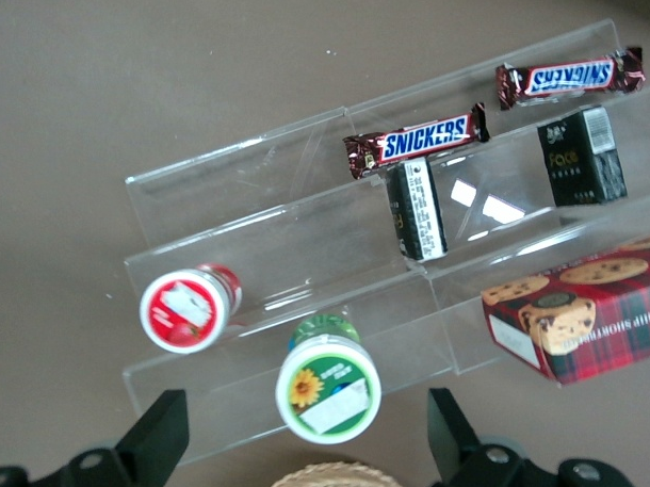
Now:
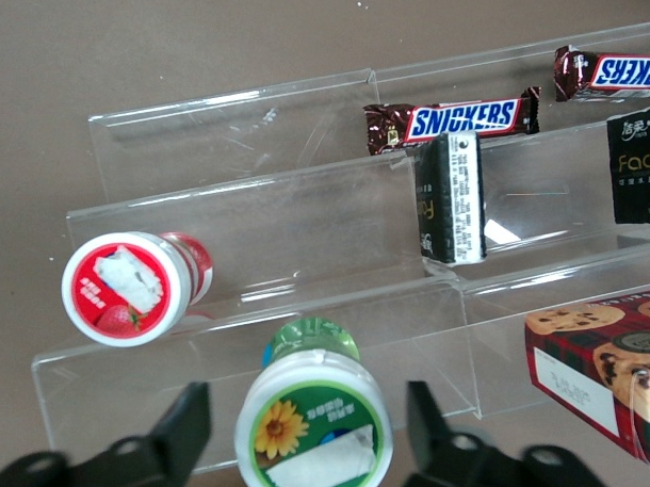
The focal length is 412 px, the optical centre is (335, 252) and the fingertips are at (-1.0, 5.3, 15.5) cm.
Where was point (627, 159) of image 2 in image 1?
[554, 157]
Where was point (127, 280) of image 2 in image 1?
[185, 305]
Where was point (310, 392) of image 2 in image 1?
[321, 362]
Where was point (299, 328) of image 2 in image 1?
[312, 322]
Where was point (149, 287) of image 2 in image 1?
[201, 308]
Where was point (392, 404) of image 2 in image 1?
[389, 372]
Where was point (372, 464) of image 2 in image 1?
[367, 403]
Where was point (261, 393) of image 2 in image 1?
[289, 367]
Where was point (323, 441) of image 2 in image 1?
[333, 392]
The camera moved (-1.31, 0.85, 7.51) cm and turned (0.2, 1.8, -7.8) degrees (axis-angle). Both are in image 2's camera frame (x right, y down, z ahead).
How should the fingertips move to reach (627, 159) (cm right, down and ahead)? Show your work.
Match in image 1: (554, 157)
Lens distortion: small
Corrected for the turn = (554, 157) rotated by (-0.2, -1.8, 7.8) degrees = (548, 189)
Shift in x = 548 - 627 = -79 px
Pixels from centre = 548 - 335 = 213 px
Depth = (focal length * move right - pixels from centre * move ahead) / shift = (412 * (-1.31) - 213 * 7.51) / (-79) = (-539.72 - 1599.63) / (-79) = -2139.35 / (-79) = 27.1 cm
Right of the camera: about 19.4 cm
Down from the camera: about -6.2 cm
Offset = (right, down, depth) - fingertips = (19.4, -6.2, 27.1) - (-1.0, 5.3, 15.5) = (20.4, -11.5, 11.6) cm
Would closing now pinch that exact spot? no
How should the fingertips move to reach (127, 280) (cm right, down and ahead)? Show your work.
Match in image 1: (185, 305)
Lens distortion: small
Corrected for the turn = (185, 305) rotated by (-0.2, -1.8, 7.8) degrees = (164, 285)
Shift in x = 164 - 127 = 37 px
Pixels from centre = 164 - 335 = -171 px
Depth = (focal length * move right - pixels from centre * move ahead) / shift = (412 * (-1.31) - (-171) * 7.51) / 37 = (-539.72 - (-1284.21)) / 37 = 744.49 / 37 = 20.1 cm
Right of the camera = (x - centre x) * depth / focal length = (127 - 335) * 20.1 / 412 = -10.1 cm
Down from the camera = (y - centre y) * depth / focal length = (280 - 252) * 20.1 / 412 = 1.4 cm
Offset = (right, down, depth) - fingertips = (-10.1, 1.4, 20.1) - (-1.0, 5.3, 15.5) = (-9.1, -3.9, 4.6) cm
Would closing now pinch that exact spot? no
